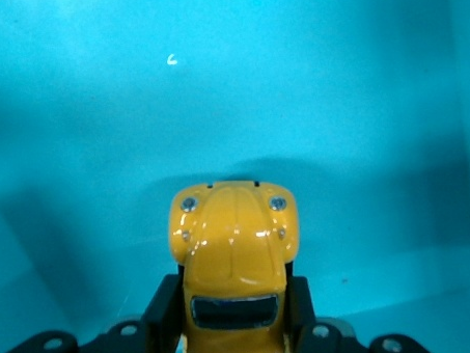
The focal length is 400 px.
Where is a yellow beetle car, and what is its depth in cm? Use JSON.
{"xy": [230, 265], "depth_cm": 13.1}
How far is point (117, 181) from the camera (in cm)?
18.9
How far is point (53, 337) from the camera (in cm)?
11.1
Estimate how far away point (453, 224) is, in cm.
19.7
